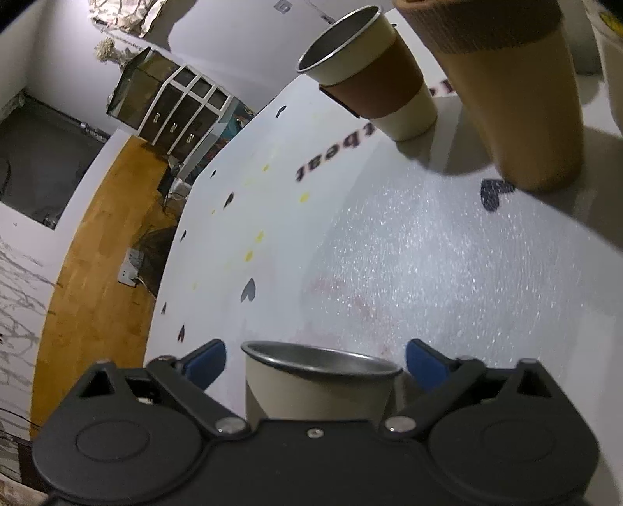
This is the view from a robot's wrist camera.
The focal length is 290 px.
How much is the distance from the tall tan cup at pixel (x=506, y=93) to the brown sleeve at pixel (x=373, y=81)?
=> Around 10.7 cm
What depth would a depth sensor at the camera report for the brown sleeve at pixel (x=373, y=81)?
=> Around 16.5 cm
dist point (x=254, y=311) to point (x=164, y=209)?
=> Around 121.9 cm
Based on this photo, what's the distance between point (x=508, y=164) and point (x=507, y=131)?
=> Around 2.9 cm
